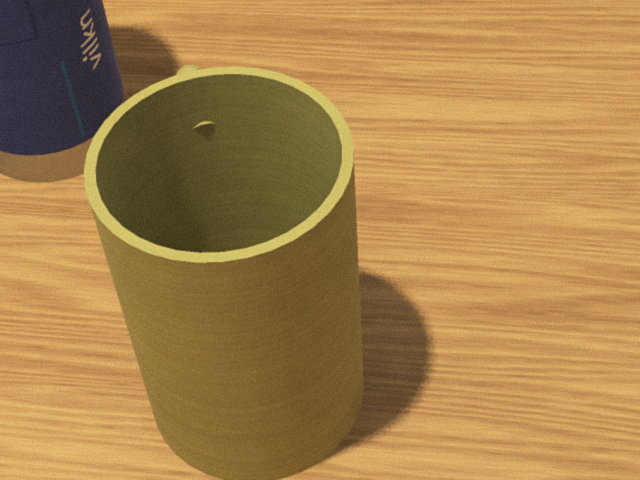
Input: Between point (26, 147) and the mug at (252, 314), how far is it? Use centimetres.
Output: 17.4
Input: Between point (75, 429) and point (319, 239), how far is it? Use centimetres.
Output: 13.3
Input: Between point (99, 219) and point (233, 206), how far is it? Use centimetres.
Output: 7.9
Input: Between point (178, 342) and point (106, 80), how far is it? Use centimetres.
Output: 15.9
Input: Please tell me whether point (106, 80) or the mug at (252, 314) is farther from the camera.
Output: point (106, 80)
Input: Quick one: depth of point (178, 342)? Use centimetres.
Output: 31.1
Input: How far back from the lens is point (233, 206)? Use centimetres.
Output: 36.5
